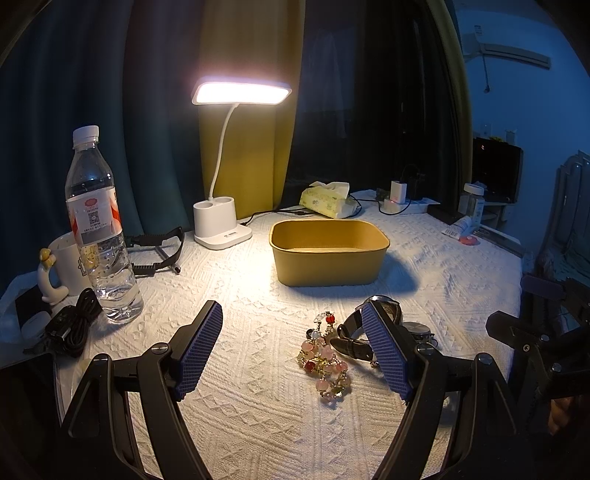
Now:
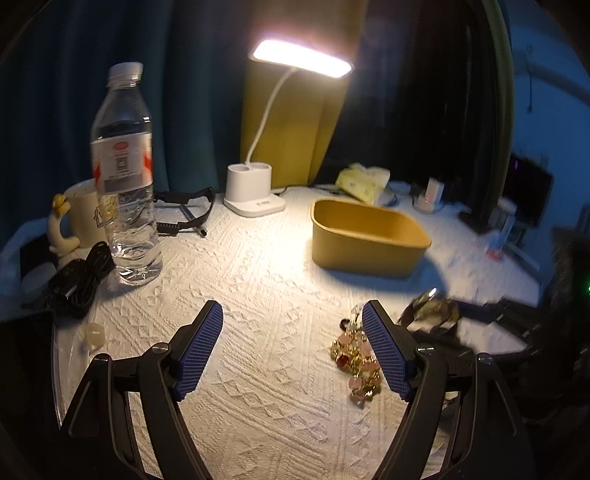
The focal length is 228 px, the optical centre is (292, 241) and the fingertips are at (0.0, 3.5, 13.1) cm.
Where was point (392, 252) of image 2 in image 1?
[352, 260]
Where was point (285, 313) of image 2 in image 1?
[254, 331]
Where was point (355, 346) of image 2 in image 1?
[320, 352]
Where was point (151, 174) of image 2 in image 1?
[120, 224]
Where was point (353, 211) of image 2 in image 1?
[312, 228]
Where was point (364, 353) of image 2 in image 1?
[327, 357]
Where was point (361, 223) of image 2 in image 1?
[322, 238]
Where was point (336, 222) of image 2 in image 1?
[296, 242]
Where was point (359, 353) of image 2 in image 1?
[325, 358]
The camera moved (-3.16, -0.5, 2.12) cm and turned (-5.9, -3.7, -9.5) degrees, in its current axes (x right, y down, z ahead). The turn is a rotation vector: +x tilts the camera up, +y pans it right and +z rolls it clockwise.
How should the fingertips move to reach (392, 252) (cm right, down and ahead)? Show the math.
Same point in image 1: (352, 260)
Lens distortion: too large to triangulate
Estimated depth ≈ 25.2 cm
Right of the camera ≈ 11.9 cm
Down from the camera ≈ 1.4 cm
Offset = (right, down, depth) − fingertips = (11.9, 1.4, 25.2) − (0.0, 3.5, 13.1) = (11.9, -2.1, 12.1) cm
Between the fingers? no
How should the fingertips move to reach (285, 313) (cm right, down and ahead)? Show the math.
Same point in image 1: (254, 331)
Lens distortion: too large to triangulate
Estimated depth ≈ 21.3 cm
Right of the camera ≈ -0.6 cm
Down from the camera ≈ 7.0 cm
Offset = (right, down, depth) − fingertips = (-0.6, 7.0, 21.3) − (0.0, 3.5, 13.1) = (-0.6, 3.5, 8.2) cm
Between the fingers? no
